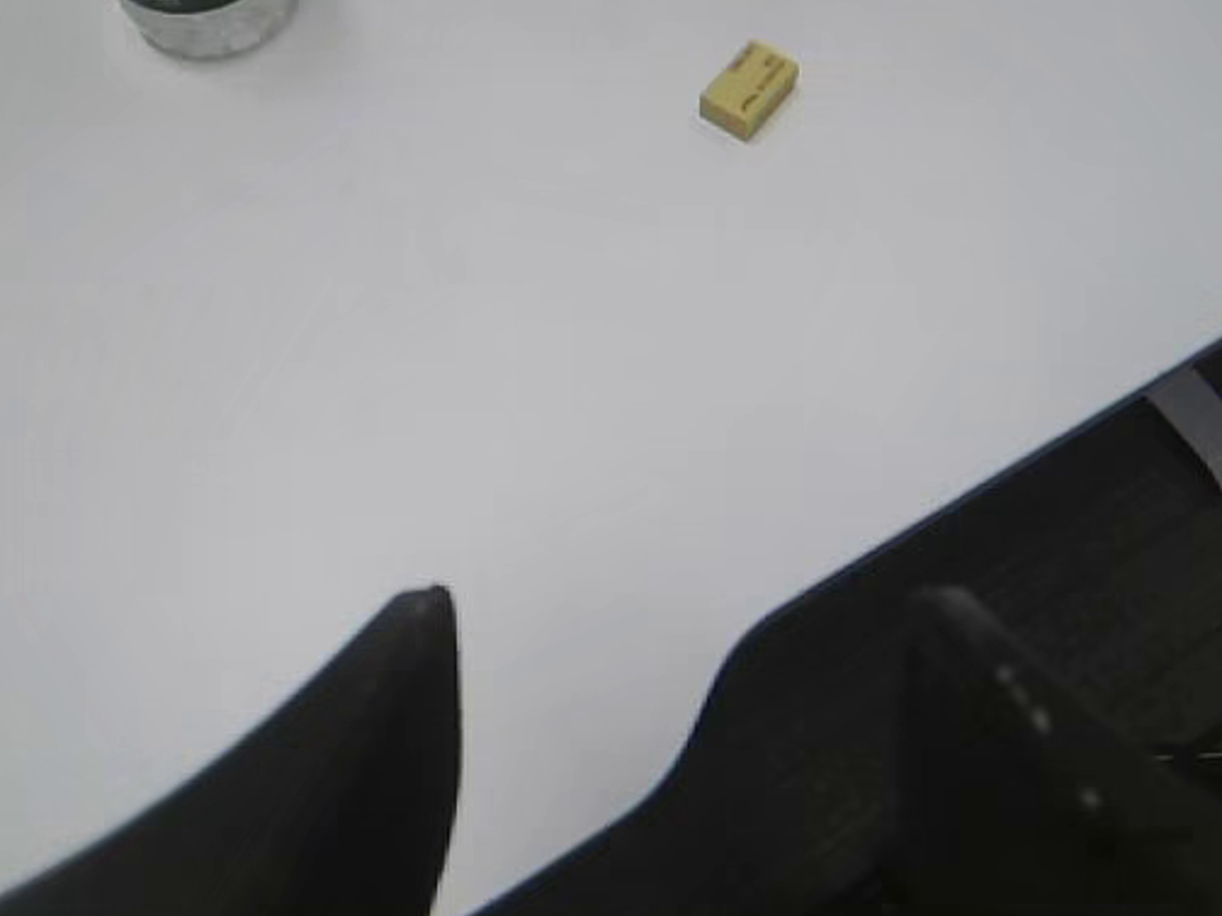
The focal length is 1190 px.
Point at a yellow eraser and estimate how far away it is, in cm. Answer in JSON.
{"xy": [759, 81], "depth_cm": 40.7}
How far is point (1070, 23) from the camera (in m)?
0.439
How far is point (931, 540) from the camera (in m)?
1.037
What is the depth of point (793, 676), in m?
0.979
